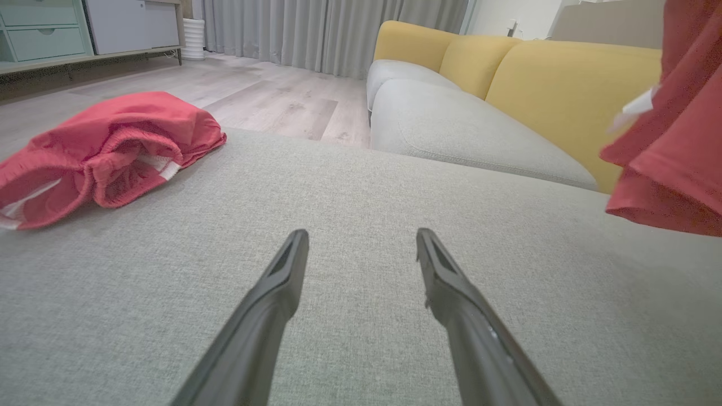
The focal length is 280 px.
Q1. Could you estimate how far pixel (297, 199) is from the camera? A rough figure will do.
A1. 0.3 metres.

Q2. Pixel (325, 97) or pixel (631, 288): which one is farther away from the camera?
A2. Pixel (325, 97).

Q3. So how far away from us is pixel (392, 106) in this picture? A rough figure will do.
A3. 1.0 metres.

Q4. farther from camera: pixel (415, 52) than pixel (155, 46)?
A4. Yes.

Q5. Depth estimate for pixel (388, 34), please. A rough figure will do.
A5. 2.5 metres.

